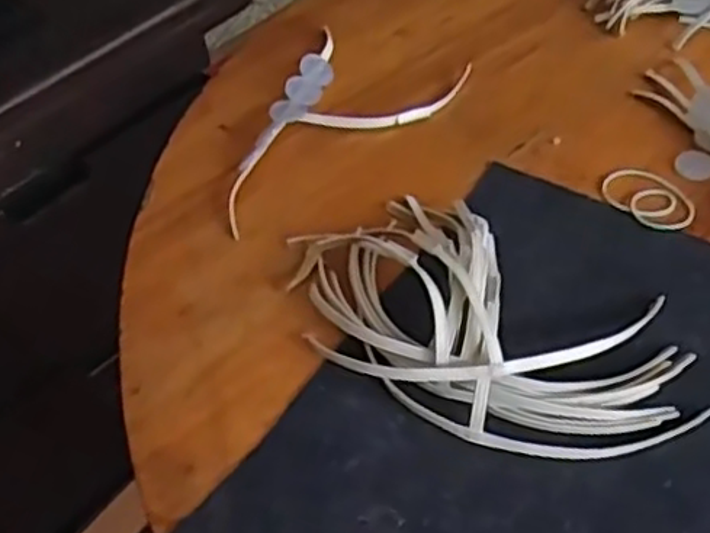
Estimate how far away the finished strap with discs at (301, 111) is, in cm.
58.4
